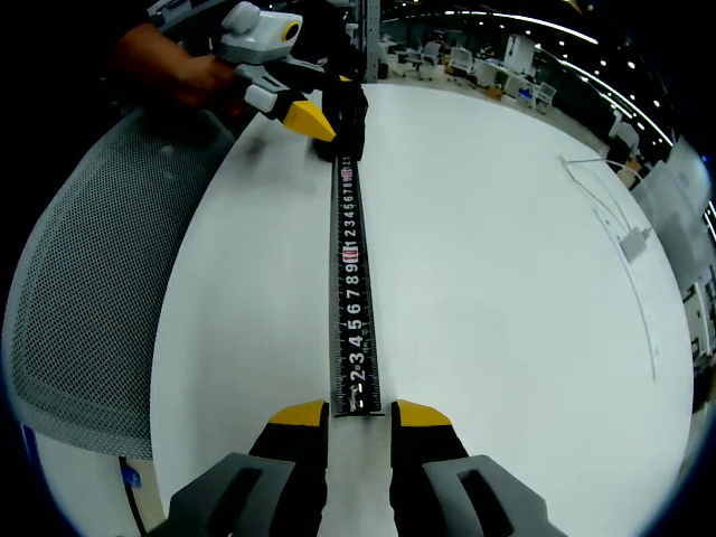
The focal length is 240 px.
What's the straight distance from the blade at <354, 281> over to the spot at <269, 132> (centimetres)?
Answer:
28.3 centimetres
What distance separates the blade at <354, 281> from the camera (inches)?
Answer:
6.0 inches
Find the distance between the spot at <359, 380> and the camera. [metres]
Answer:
0.114 metres
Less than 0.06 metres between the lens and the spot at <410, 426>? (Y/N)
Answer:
N
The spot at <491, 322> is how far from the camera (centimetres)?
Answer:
15.1 centimetres
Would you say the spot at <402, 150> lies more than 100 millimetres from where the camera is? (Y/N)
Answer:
Y
